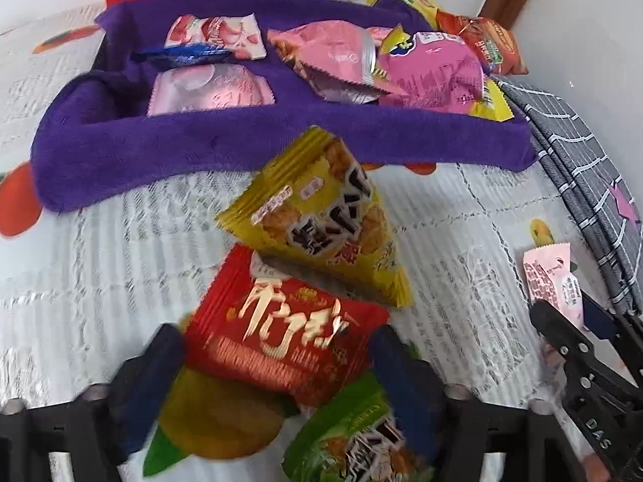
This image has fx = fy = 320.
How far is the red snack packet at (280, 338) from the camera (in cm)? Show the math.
Physical span: about 4.1 cm
Edge pixels: (259, 386), (305, 283)
Span in pixels = sqrt((305 - 259)^2 + (386 - 283)^2) = 113 px
Depth = focal length * physical span / span in pixels = 320 * 4.1 / 113 = 11.6 cm
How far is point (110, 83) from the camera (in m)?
0.143
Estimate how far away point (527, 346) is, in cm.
13.7
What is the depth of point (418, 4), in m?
0.308
